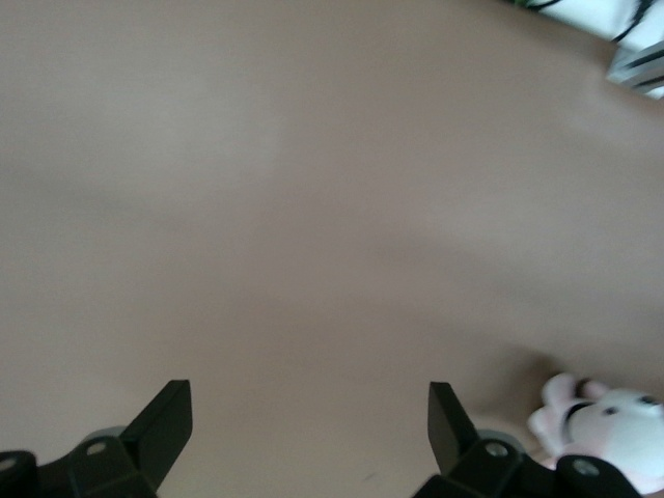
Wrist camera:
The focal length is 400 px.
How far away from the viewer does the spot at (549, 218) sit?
It's roughly 54.8 centimetres from the lens.
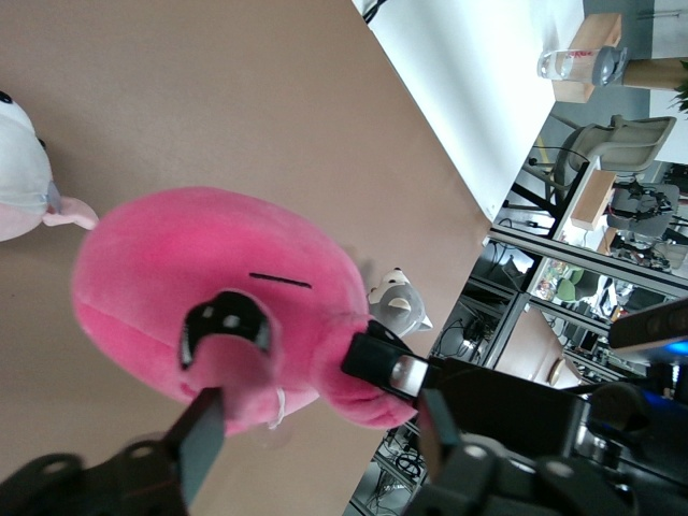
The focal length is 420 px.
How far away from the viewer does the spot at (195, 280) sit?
It's roughly 20.9 centimetres from the lens.
